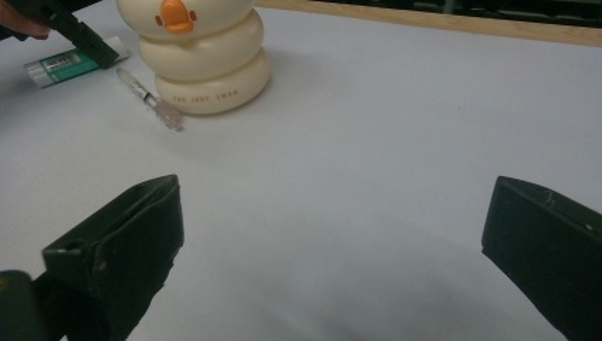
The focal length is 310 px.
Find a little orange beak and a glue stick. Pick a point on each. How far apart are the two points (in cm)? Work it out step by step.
Little orange beak: pixel (176, 16), depth ≈ 19.8 cm
Glue stick: pixel (61, 67), depth ≈ 32.5 cm
Gap across the image ≈ 17.4 cm
Depth gap = 32.5 − 19.8 = 12.7 cm
Total distance = √(gap across the image² + depth gap²) = √(17.4² + 12.7²) = 21.5 cm
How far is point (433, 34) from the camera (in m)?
0.329
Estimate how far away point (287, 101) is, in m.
0.272
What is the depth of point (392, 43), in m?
0.326
